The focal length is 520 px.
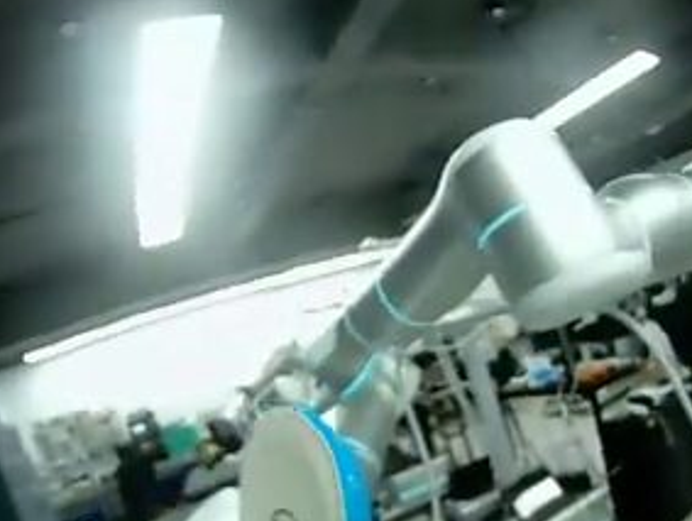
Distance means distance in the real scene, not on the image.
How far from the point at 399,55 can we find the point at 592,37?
4.980ft

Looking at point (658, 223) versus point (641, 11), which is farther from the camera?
point (641, 11)

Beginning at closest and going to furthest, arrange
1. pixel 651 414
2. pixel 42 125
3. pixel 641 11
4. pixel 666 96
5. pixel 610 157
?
pixel 651 414 → pixel 42 125 → pixel 641 11 → pixel 666 96 → pixel 610 157

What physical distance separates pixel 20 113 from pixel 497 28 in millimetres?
2719

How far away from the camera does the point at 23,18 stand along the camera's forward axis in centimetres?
168.6

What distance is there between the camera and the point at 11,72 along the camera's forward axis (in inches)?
75.09

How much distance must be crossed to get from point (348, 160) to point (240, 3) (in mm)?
1989

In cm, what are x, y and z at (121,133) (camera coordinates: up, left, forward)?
(78.5, 125.9, 272.0)

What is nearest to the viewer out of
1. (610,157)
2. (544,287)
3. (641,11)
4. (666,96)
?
(544,287)

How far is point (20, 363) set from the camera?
393.3cm

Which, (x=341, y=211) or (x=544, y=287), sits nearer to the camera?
(x=544, y=287)

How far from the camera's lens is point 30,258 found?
135.08 inches

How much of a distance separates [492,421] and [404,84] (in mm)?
2254

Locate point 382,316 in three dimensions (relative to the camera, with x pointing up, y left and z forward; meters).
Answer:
(-0.060, -0.039, 0.552)

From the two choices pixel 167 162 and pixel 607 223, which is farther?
pixel 167 162

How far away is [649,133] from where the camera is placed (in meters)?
4.822

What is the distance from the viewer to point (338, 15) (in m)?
2.403

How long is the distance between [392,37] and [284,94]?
71.4 cm

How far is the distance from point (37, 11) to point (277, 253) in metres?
3.231

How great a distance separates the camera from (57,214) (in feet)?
10.260

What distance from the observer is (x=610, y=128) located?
4687mm

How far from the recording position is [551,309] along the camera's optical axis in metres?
0.399

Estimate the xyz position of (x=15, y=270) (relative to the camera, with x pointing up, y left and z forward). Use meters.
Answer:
(0.068, 2.556, 3.468)
